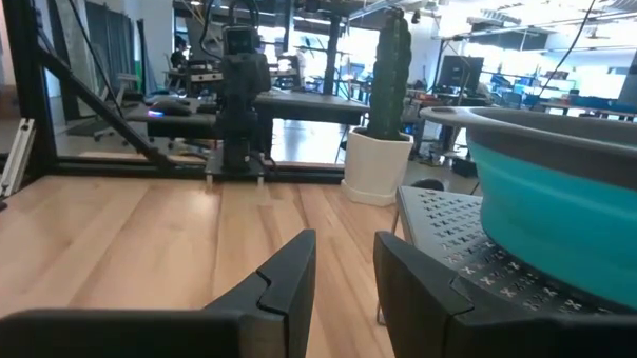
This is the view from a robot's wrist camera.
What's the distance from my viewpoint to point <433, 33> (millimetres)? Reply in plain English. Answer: Around 4967 millimetres.
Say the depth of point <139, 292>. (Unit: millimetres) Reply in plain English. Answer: Roughly 372 millimetres.
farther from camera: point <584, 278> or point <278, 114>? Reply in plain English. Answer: It's point <278, 114>.
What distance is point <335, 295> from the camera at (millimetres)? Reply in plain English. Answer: Looks like 407 millimetres.
